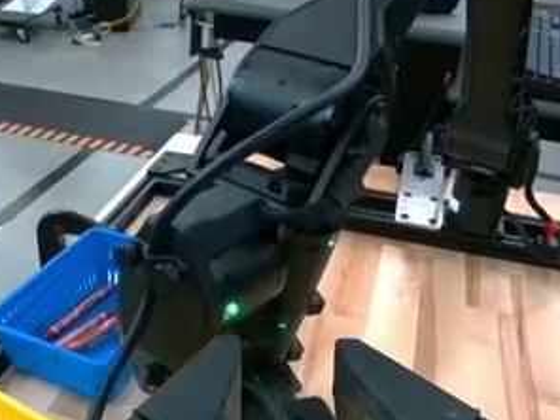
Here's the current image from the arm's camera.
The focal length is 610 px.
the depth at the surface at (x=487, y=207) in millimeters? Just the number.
663
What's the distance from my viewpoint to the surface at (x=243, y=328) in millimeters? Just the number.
343
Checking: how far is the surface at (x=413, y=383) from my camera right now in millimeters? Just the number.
85
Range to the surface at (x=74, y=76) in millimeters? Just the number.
3538
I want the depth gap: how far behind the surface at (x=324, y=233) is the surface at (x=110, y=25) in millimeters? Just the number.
4045
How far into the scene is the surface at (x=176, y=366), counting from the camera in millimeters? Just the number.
291
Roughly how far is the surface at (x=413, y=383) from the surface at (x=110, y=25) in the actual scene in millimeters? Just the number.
4639
